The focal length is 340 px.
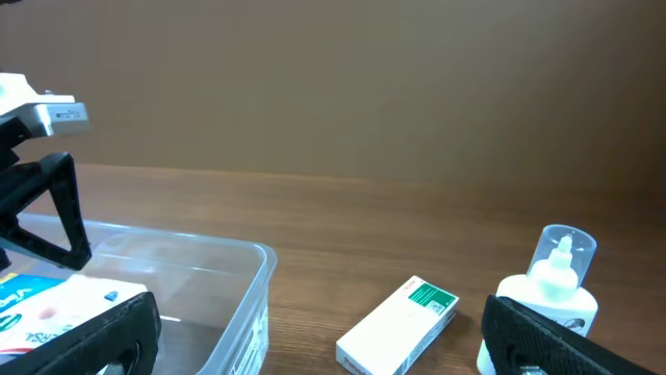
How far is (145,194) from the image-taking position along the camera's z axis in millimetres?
573

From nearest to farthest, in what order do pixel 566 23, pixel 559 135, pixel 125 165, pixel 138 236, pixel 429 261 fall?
pixel 138 236 → pixel 429 261 → pixel 566 23 → pixel 559 135 → pixel 125 165

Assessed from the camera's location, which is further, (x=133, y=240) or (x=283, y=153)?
(x=283, y=153)

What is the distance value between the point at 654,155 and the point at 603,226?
0.628 ft

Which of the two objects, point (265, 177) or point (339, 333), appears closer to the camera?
point (339, 333)

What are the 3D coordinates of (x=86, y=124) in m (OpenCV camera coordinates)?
(-0.193, -0.049, 0.265)

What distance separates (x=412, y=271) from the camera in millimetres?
397

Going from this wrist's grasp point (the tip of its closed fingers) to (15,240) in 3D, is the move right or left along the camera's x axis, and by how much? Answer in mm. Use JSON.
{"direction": "left", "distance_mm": 177}

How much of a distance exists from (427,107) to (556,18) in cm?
21.8

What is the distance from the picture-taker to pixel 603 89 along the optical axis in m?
0.53

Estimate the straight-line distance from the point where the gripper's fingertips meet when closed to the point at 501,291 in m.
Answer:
0.20

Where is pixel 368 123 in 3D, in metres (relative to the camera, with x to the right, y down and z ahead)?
(0.069, -0.110, 0.593)

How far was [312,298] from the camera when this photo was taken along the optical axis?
35.7 cm

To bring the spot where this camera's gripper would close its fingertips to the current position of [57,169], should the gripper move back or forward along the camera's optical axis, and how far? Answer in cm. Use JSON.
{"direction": "forward", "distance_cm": 11.3}

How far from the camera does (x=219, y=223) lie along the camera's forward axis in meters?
0.49

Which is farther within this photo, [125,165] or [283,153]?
[125,165]

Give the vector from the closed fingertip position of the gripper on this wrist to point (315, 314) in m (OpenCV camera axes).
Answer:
(-0.014, 0.093, 0.242)

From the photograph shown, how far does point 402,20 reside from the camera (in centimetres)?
51.4

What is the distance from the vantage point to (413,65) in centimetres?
54.1

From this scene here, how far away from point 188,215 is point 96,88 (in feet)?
1.09

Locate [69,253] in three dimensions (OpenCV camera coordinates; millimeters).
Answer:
(-176, 45, 225)

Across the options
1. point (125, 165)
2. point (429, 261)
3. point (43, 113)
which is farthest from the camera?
point (125, 165)

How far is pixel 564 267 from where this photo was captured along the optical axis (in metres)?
0.22

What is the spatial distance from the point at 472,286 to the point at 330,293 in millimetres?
159

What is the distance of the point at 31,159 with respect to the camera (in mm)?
709

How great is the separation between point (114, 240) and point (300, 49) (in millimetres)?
397

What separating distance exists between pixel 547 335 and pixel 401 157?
55.7 cm
